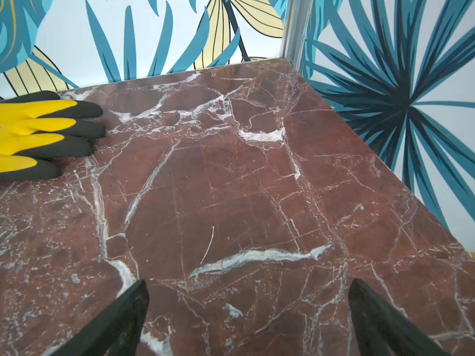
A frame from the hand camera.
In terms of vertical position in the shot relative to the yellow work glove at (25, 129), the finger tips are further down.
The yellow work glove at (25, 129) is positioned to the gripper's left.
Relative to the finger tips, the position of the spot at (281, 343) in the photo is lower.
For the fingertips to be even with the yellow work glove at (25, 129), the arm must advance 17 centimetres.
